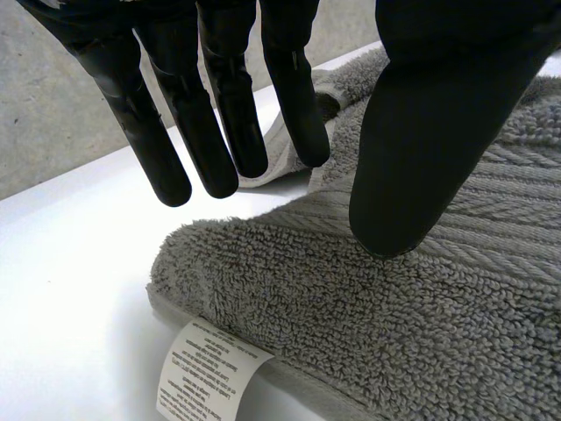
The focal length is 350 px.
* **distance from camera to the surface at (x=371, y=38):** 36 inches.
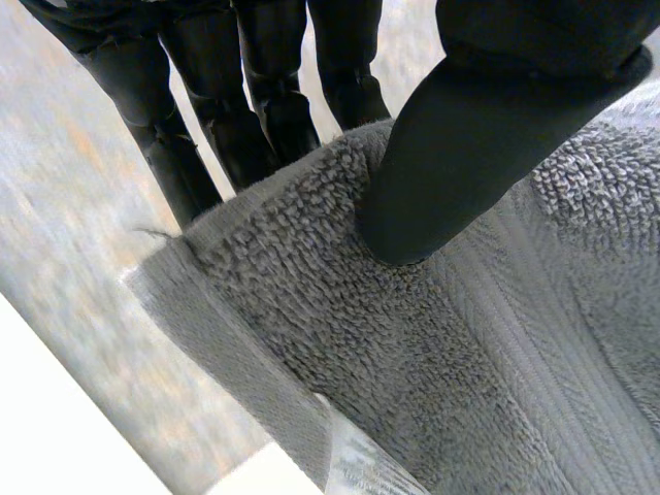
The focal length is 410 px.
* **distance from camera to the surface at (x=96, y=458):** 25 inches.
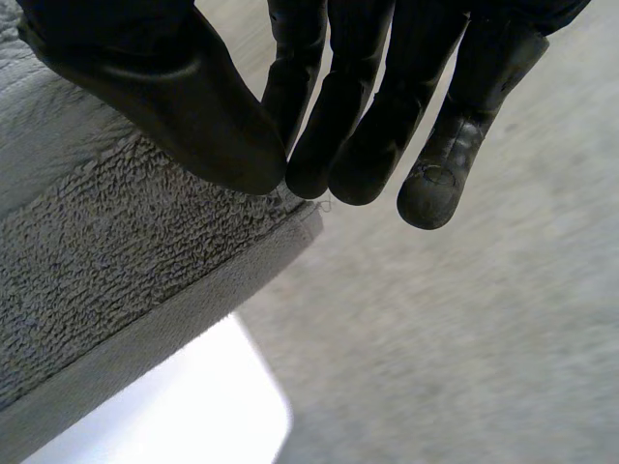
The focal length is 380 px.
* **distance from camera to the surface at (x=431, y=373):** 27 inches.
